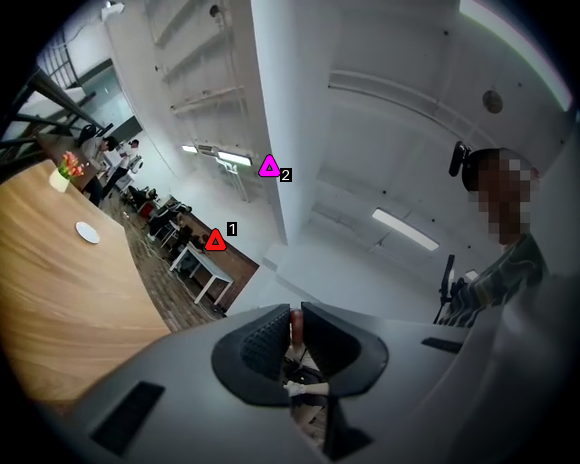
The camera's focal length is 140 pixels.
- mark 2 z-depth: 1.4 m.
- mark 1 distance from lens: 3.6 m.
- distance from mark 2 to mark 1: 3.1 m.
